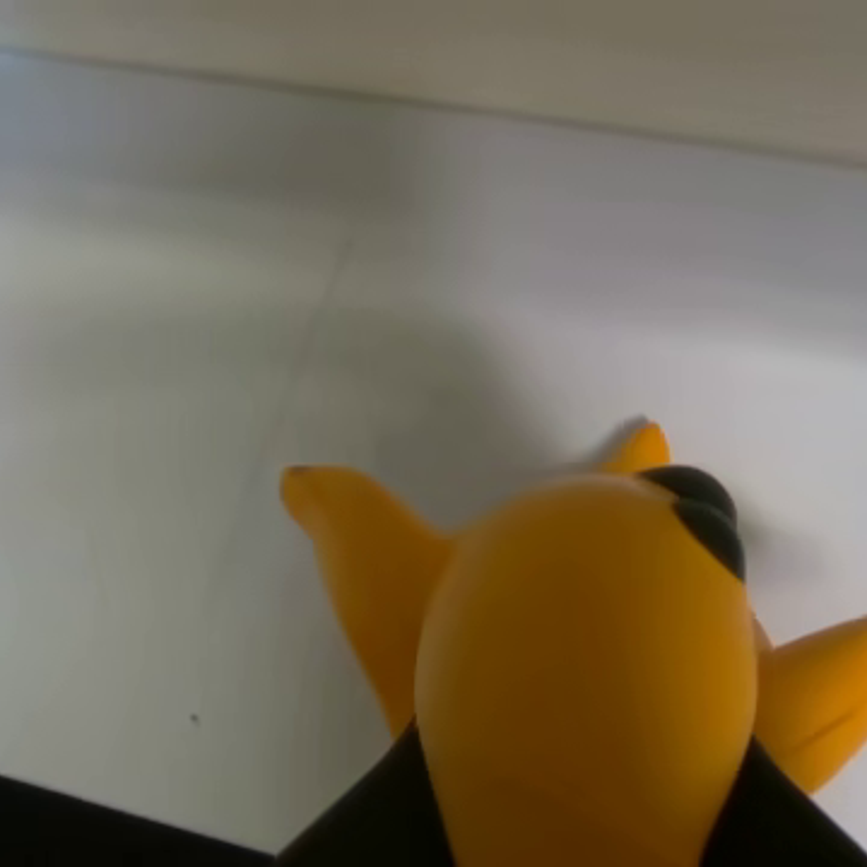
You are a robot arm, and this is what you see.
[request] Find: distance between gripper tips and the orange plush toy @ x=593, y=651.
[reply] Something like 3.1 cm.
